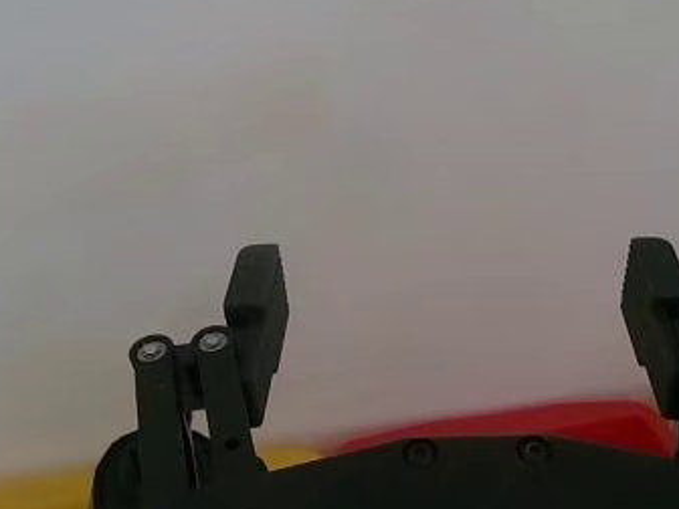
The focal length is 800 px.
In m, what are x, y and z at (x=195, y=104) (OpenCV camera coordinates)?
(-0.046, -0.049, 0.262)

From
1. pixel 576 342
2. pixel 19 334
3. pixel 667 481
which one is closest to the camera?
pixel 667 481

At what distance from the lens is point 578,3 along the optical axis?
0.942 feet

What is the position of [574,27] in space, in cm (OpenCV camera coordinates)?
(9.0, -8.7, 29.2)

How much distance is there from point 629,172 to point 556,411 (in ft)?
0.47

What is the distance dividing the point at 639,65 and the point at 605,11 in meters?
0.03

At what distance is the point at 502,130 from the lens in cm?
30.9

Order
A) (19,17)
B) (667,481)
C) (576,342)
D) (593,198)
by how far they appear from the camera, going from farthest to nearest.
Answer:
(576,342) → (593,198) → (19,17) → (667,481)

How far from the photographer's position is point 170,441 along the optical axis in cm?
14.0

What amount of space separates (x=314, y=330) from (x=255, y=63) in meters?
0.12

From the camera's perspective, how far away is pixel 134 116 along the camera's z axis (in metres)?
0.26

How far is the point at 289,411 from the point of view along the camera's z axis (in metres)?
0.35

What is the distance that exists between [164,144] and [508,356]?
0.20m

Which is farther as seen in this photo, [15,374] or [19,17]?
[15,374]

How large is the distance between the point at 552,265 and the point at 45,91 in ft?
0.74

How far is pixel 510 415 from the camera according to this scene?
1.345ft

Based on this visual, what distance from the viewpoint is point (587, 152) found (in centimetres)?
33.0

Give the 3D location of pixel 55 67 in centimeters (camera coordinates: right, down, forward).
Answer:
(-8.3, -5.5, 24.2)

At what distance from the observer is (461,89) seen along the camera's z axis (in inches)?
11.49

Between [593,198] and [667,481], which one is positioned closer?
[667,481]

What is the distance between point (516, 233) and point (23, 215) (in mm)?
193

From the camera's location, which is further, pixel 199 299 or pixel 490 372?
pixel 490 372

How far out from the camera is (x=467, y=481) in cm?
11.4
